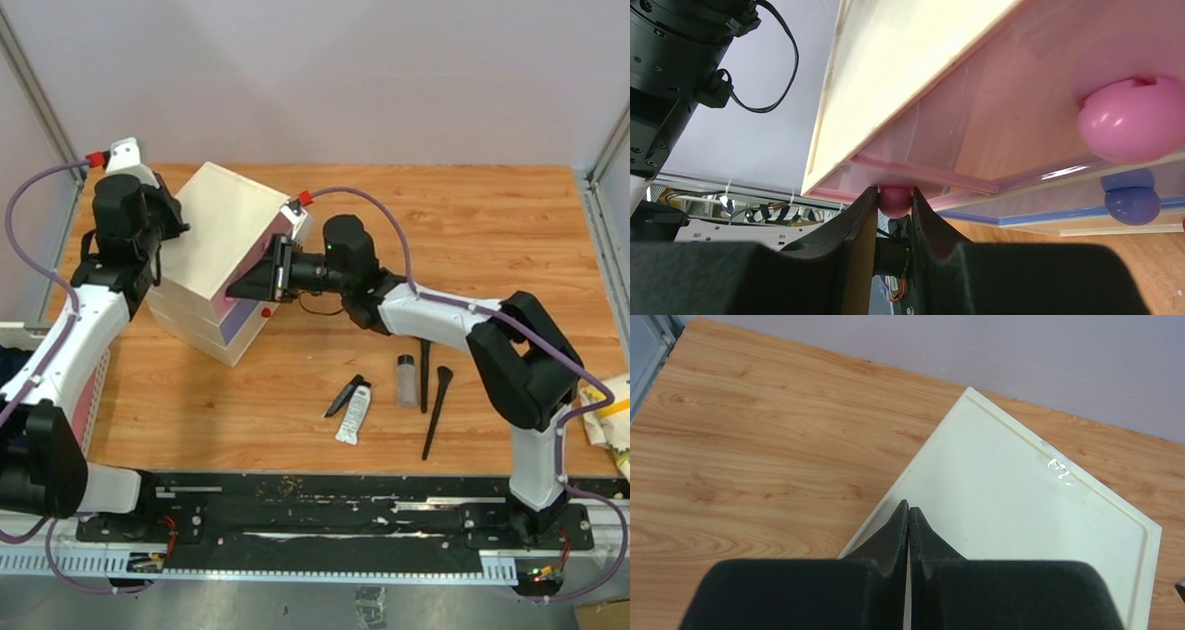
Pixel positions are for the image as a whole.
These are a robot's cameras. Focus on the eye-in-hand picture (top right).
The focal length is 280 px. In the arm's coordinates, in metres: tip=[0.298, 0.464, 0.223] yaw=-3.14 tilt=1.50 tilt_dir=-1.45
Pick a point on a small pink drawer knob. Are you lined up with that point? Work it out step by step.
Small pink drawer knob: at (895, 204)
Going straight down, the gripper lands at: (893, 193)
Error right in the picture ~ 0.010 m
Error up in the picture ~ -0.011 m
Picture right, in the arm's axes = (cos(yaw), sin(yaw)) = (cos(-3.14), sin(-3.14)) = (-1.000, -0.002)
Picture up, in the arm's axes = (-sin(yaw), cos(yaw)) = (0.002, -1.000)
Move = error right * picture right + error up * picture up = 0.010 * (-1.000, -0.002) + (-0.011) * (0.002, -1.000) = (-0.010, 0.011) m
New position = tip + move = (0.298, 0.464) + (-0.010, 0.011) = (0.288, 0.475) m
Length of the move = sqrt((-0.010)**2 + 0.011**2) = 0.015 m
Lined up (within 0.02 m)? 0.015 < 0.02, so yes
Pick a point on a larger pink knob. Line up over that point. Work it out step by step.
Larger pink knob: at (1130, 118)
Going straight down, the gripper lands at: (893, 193)
Error right in the picture ~ 0.104 m
Error up in the picture ~ -0.021 m, after correcting for the viewing angle (in raw pixels, the point is above the landing spot)
Picture right, in the arm's axes = (cos(yaw), sin(yaw)) = (cos(-3.14), sin(-3.14)) = (-1.000, -0.002)
Picture up, in the arm's axes = (-sin(yaw), cos(yaw)) = (0.002, -1.000)
Move = error right * picture right + error up * picture up = 0.104 * (-1.000, -0.002) + (-0.021) * (0.002, -1.000) = (-0.104, 0.021) m
New position = tip + move = (0.298, 0.464) + (-0.104, 0.021) = (0.194, 0.485) m
Length of the move = sqrt((-0.104)**2 + 0.021**2) = 0.106 m
Already lined up (within 0.02 m)? 0.106 >= 0.02, so no
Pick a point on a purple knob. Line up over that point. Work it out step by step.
Purple knob: at (1132, 204)
Going straight down, the gripper lands at: (893, 193)
Error right in the picture ~ 0.075 m
Error up in the picture ~ -0.016 m
Picture right, in the arm's axes = (cos(yaw), sin(yaw)) = (cos(-3.14), sin(-3.14)) = (-1.000, -0.002)
Picture up, in the arm's axes = (-sin(yaw), cos(yaw)) = (0.002, -1.000)
Move = error right * picture right + error up * picture up = 0.075 * (-1.000, -0.002) + (-0.016) * (0.002, -1.000) = (-0.075, 0.016) m
New position = tip + move = (0.298, 0.464) + (-0.075, 0.016) = (0.223, 0.480) m
Length of the move = sqrt((-0.075)**2 + 0.016**2) = 0.077 m
Already lined up (within 0.02 m)? 0.077 >= 0.02, so no
